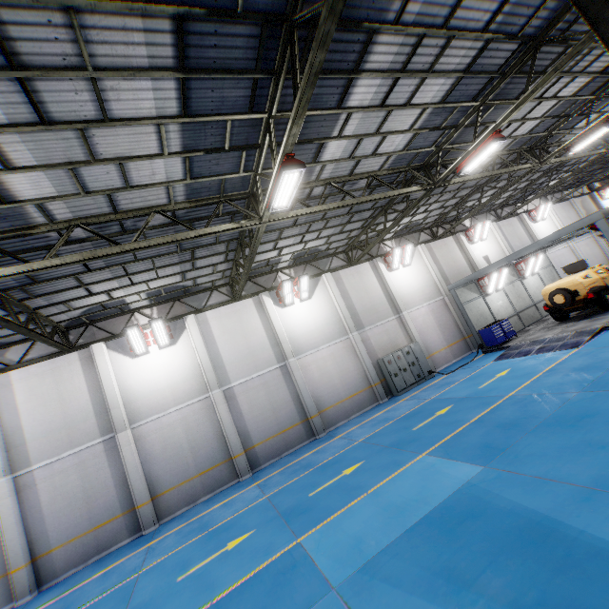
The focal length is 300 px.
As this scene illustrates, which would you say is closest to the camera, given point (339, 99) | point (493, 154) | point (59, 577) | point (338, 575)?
point (338, 575)

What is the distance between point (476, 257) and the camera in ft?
75.3

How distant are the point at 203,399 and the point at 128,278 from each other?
6.36m

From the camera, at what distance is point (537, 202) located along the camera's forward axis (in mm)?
27781

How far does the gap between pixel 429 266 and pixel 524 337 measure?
7.03 meters

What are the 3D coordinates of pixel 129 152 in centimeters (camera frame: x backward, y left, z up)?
(-657, 377, 327)

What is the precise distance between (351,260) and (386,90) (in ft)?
37.8

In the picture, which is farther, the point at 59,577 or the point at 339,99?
the point at 59,577

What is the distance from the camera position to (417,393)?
1559cm

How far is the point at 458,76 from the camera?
8516 mm

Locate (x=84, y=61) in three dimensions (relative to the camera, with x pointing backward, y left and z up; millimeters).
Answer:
(-4734, 3425, 3780)

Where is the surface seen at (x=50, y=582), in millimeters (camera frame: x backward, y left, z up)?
(-10883, 9063, -9948)

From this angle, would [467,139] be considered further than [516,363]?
No

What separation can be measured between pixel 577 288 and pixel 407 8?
611 inches

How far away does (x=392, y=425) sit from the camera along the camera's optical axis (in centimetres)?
1219

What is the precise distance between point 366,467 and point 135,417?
10.0 m

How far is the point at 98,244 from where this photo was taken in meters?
9.01

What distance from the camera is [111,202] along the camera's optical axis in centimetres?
758

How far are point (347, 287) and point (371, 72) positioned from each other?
12359 millimetres

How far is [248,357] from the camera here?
15484mm

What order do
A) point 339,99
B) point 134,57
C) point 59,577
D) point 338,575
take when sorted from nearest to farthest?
point 134,57
point 338,575
point 339,99
point 59,577

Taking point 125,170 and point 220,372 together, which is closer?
point 125,170

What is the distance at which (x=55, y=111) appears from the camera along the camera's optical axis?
524 centimetres
